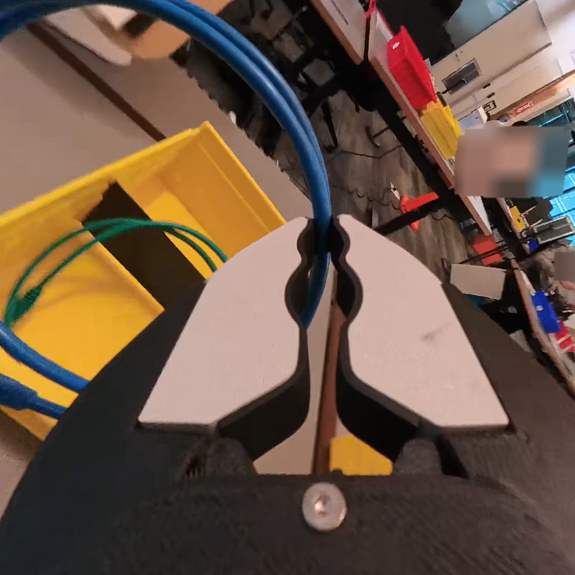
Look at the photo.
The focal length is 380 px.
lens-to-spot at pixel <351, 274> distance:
10 centimeters
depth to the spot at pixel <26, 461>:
31 centimeters
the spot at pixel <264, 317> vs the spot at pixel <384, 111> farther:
the spot at pixel <384, 111>
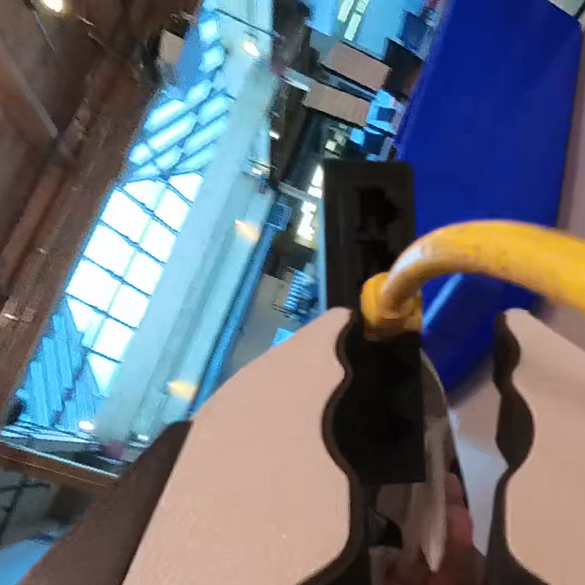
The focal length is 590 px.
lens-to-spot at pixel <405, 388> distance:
14 centimeters
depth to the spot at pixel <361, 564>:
7 centimeters
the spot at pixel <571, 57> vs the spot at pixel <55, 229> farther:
the spot at pixel <55, 229>
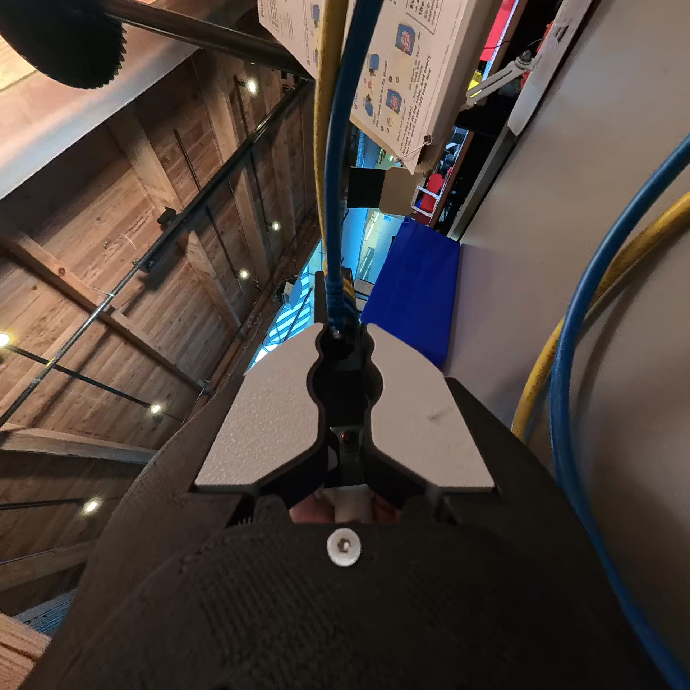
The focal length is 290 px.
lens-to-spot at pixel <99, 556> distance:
5 centimeters
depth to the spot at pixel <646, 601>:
7 centimeters
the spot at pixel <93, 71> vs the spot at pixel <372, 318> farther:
the spot at pixel <93, 71>
